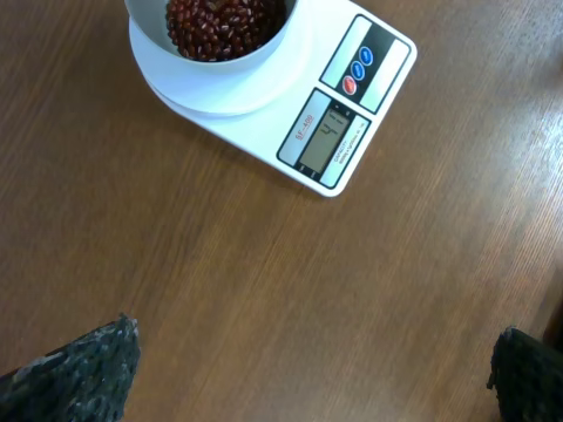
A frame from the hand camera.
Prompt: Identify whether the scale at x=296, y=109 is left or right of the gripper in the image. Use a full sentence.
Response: Horizontally, the scale at x=296, y=109 is offset from the gripper to the left.

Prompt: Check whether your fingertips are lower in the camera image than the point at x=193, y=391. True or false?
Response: False.

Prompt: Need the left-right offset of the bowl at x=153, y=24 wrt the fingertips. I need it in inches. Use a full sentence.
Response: Compared with the fingertips, the bowl at x=153, y=24 sits off to the side by 4.8 in to the left.

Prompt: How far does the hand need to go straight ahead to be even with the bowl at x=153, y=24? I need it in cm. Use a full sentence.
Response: Along the tool axis, the bowl at x=153, y=24 sits beyond the tool tip by 23.4 cm.

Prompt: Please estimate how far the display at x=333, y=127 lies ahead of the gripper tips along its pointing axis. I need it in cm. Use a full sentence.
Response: The along-axis distance from the fingertips to the display at x=333, y=127 works out to 24.6 cm.

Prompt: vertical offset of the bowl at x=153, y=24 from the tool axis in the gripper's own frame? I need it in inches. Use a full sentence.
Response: The gripper's vertical error to the bowl at x=153, y=24, expressed in its own frame, is 2.9 in up.

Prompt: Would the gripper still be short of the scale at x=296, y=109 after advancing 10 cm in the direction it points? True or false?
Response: True

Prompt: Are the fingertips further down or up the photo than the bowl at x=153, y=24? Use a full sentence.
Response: The fingertips are further down in the photo.

